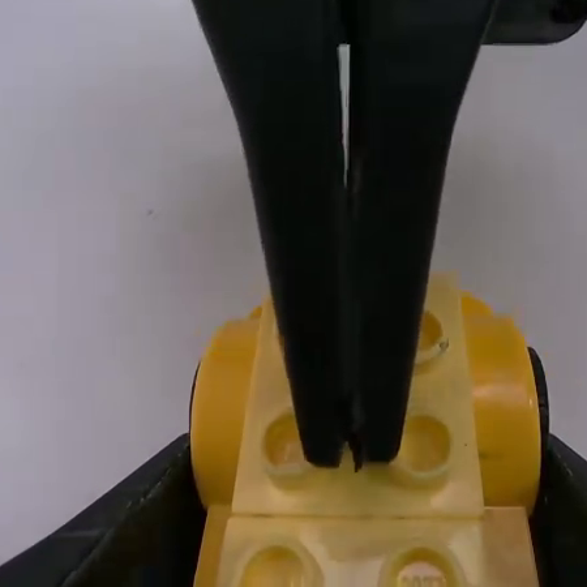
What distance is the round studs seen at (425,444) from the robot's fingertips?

The round studs seen at (425,444) is 2.9 cm away.

